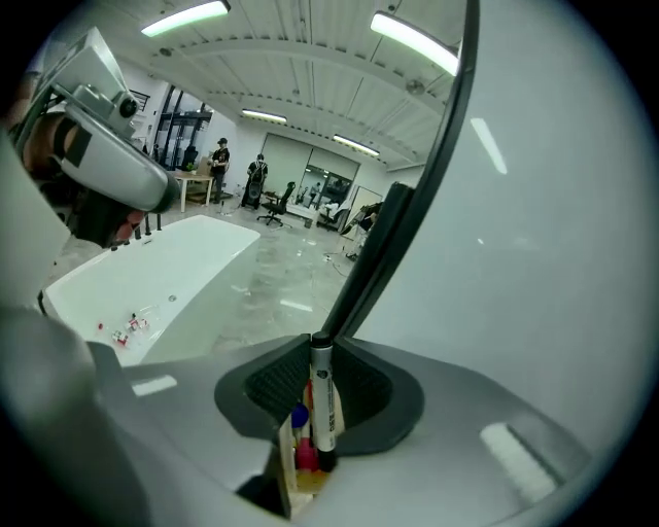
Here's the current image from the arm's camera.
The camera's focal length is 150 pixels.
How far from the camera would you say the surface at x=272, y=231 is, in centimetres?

325.3 centimetres.

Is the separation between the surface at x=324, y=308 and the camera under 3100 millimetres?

Yes.

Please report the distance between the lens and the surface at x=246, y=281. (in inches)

55.2 inches.

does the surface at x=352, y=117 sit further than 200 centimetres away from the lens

Yes.

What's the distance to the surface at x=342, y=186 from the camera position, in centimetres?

456.2 centimetres.

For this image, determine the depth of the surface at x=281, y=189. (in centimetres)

457.4 centimetres.

